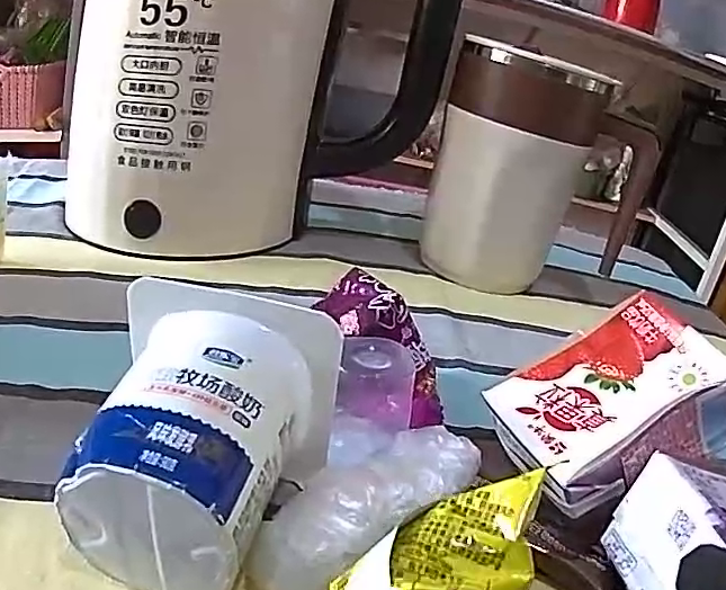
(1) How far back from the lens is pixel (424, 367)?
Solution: 239 mm from the camera.
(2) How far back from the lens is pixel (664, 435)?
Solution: 193 mm from the camera.
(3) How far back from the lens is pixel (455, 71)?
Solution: 366 mm from the camera.
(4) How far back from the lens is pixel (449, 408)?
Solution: 265 mm from the camera.
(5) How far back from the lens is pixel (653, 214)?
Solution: 1311 mm from the camera.
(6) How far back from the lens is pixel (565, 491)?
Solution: 187 mm from the camera.
